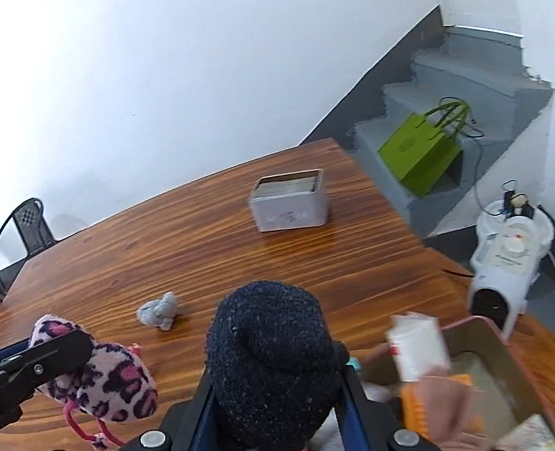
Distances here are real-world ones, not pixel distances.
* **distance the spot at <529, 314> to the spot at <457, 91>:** 1114 mm
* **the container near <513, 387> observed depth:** 200 mm
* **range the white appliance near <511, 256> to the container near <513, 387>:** 334 mm
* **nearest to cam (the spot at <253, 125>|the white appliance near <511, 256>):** the white appliance near <511, 256>
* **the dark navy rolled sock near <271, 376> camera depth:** 85 mm
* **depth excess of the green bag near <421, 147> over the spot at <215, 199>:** 393 mm
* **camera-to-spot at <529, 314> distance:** 570 mm
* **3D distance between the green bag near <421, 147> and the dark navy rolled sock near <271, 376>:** 1163 mm
